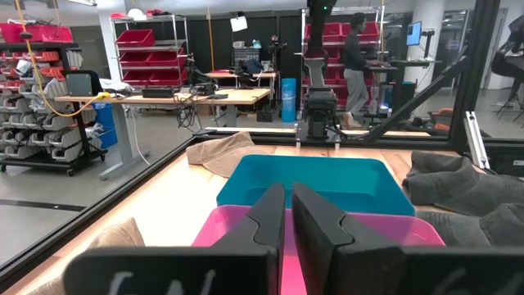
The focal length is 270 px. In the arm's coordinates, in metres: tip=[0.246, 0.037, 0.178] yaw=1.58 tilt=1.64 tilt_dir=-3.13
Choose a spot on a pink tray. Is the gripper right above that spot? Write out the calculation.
Pink tray: at (406, 229)
Spot straight below the gripper: below the picture
Error right in the picture ≈ 0.150 m
Error up in the picture ≈ 0.163 m
Picture right, in the arm's axes = (cos(yaw), sin(yaw)) = (cos(1.58), sin(1.58)) = (-0.009, 1.000)
Picture up, in the arm's axes = (-sin(yaw), cos(yaw)) = (-1.000, -0.009)
Move = error right · picture right + error up · picture up = 0.150 · (-0.009, 1.000) + 0.163 · (-1.000, -0.009) = (-0.164, 0.149) m
New position = tip + move = (0.246, 0.037) + (-0.164, 0.149) = (0.082, 0.186) m
Distance to move = √((-0.164)² + 0.149²) = 0.222 m
Lined up (within 0.02 m)? 0.222 ≥ 0.02, so no
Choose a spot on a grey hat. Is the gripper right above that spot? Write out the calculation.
Grey hat: at (495, 229)
Spot straight below the gripper: below the picture
Error right in the picture ≈ 0.274 m
Error up in the picture ≈ 0.185 m
Picture right, in the arm's axes = (cos(yaw), sin(yaw)) = (cos(1.58), sin(1.58)) = (-0.009, 1.000)
Picture up, in the arm's axes = (-sin(yaw), cos(yaw)) = (-1.000, -0.009)
Move = error right · picture right + error up · picture up = 0.274 · (-0.009, 1.000) + 0.185 · (-1.000, -0.009) = (-0.187, 0.272) m
New position = tip + move = (0.246, 0.037) + (-0.187, 0.272) = (0.059, 0.309) m
Distance to move = √((-0.187)² + 0.272²) = 0.330 m
Lined up (within 0.02 m)? 0.330 ≥ 0.02, so no
